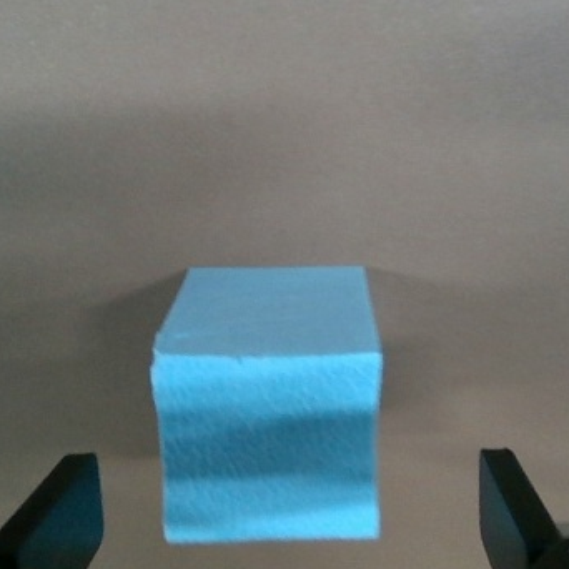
What's the actual width across the blue block, in millimeters? Just the number.
51
Measure the blue block for me, longest side. Measure in millimeters. Just the number.
81
